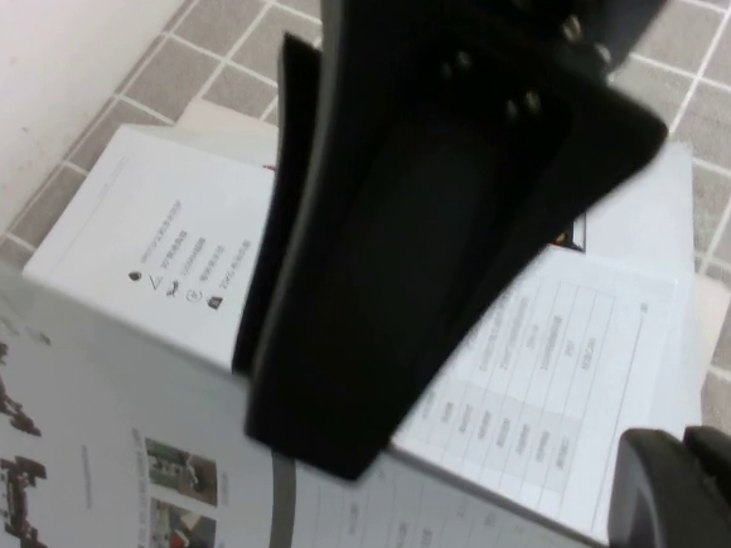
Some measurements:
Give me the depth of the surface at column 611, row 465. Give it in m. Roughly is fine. 0.35 m
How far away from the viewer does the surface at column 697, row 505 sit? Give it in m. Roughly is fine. 0.09 m
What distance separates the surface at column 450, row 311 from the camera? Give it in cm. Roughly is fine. 16 cm
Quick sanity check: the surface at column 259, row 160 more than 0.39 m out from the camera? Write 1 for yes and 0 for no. 1
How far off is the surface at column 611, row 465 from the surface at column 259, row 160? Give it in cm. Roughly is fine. 28 cm
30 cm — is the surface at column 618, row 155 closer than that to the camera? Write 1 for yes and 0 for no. 1
